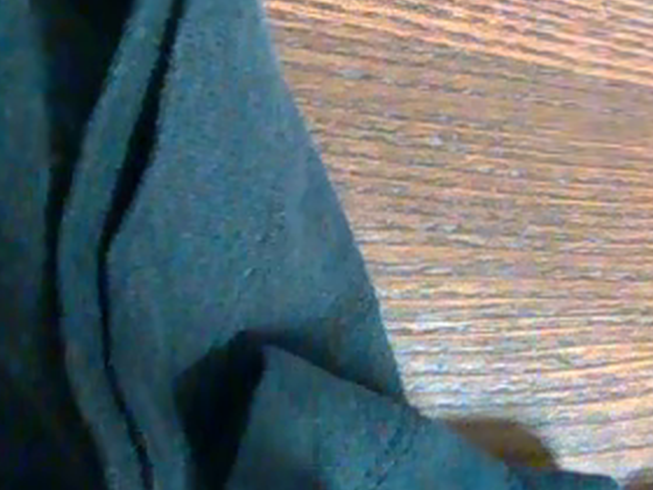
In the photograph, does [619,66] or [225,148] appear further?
[619,66]

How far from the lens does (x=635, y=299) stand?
0.521 ft

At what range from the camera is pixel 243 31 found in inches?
4.12

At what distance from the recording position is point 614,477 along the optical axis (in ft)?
0.52

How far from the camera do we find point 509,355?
14.2 centimetres

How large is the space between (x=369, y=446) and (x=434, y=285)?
31 millimetres

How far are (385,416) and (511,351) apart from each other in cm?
3.5

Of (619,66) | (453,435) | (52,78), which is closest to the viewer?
(52,78)

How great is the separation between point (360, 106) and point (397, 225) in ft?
0.07

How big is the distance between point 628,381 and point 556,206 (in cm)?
4.1

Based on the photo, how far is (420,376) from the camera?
13.1 cm

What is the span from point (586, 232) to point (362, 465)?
6.7 cm

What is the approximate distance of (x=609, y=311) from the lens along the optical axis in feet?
0.51

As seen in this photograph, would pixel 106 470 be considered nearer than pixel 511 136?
Yes

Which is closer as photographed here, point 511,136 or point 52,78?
point 52,78

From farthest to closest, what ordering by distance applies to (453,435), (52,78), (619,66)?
(619,66) > (453,435) > (52,78)

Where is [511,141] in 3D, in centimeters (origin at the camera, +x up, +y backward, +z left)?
(1.8, -14.1, -3.2)

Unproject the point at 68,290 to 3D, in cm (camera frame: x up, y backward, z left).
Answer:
(-0.6, -9.3, 3.3)

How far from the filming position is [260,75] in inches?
4.19

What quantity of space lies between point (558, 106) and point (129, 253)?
8.8 centimetres

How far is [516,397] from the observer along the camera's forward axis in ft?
0.47

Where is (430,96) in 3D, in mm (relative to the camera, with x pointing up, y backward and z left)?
(24, -131, -17)

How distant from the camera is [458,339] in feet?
0.44
